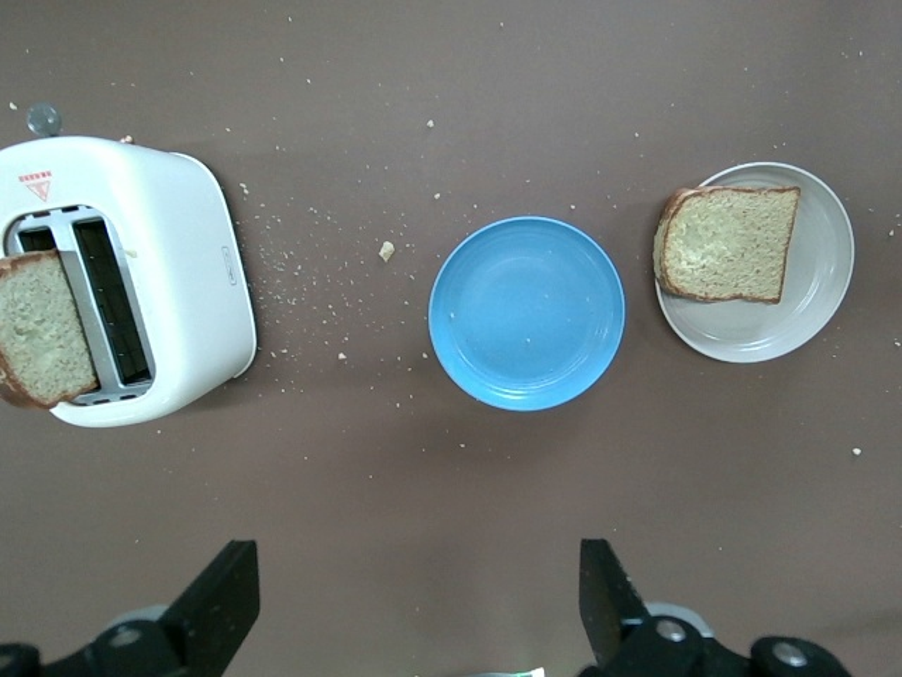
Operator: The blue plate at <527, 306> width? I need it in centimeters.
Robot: 19.7
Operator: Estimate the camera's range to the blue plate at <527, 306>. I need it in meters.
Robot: 0.565
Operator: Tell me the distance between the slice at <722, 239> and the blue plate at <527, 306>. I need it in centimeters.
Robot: 19.7
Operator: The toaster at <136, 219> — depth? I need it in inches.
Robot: 15.7
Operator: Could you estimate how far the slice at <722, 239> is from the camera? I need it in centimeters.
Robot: 52.1
